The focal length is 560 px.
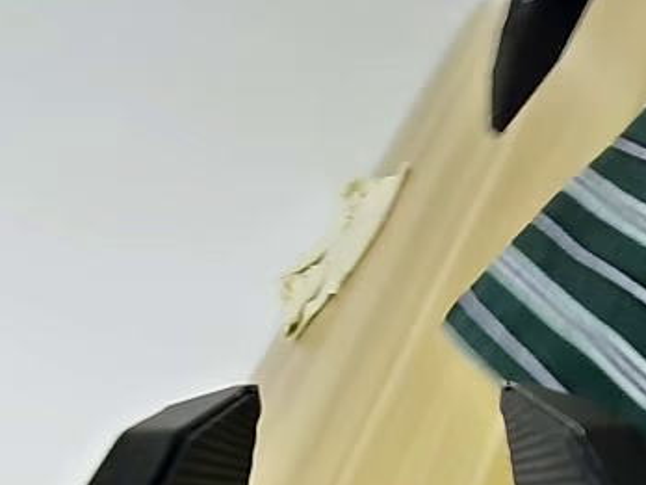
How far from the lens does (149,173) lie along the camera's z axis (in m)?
0.71

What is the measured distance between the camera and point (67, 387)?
2.033ft

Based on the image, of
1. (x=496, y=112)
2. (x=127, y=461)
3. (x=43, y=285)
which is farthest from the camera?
(x=43, y=285)

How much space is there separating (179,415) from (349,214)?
0.61m

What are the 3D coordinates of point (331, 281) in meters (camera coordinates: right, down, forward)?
(0.009, 0.043, 0.609)

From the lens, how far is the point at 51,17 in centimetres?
71.1

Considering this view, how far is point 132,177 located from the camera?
701mm

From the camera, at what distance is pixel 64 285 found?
64.7cm

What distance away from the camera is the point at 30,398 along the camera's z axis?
604mm

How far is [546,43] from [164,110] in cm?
60.7

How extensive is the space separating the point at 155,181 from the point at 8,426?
0.32 meters

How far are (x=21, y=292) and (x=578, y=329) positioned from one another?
60.5 centimetres

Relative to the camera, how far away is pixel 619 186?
20.6 centimetres

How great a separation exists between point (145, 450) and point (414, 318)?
0.29m

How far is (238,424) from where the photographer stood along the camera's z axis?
85mm

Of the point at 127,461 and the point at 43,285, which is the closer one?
the point at 127,461

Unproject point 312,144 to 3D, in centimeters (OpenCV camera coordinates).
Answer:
(-1.2, -12.9, 78.8)

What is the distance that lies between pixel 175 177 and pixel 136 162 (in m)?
0.04

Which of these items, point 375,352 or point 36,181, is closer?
point 375,352

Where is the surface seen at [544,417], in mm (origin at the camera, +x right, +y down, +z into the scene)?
(32, 25, 75)

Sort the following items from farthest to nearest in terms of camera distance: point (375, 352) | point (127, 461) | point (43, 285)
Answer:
point (43, 285) → point (375, 352) → point (127, 461)

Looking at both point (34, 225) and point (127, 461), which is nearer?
point (127, 461)

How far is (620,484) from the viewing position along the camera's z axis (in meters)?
0.06
